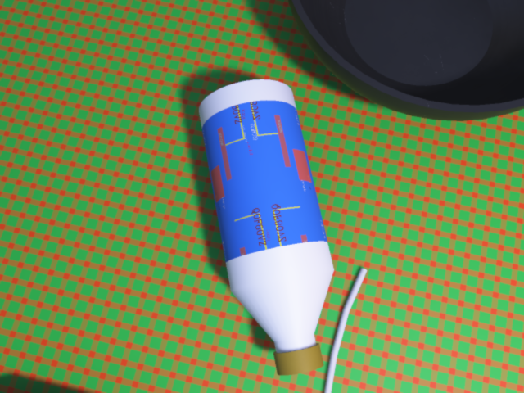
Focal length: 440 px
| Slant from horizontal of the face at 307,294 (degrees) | 39 |
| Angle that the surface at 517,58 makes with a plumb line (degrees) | 49 |
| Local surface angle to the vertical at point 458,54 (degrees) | 90 |
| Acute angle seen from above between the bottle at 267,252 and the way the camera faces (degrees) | 11 |
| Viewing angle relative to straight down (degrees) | 13 |
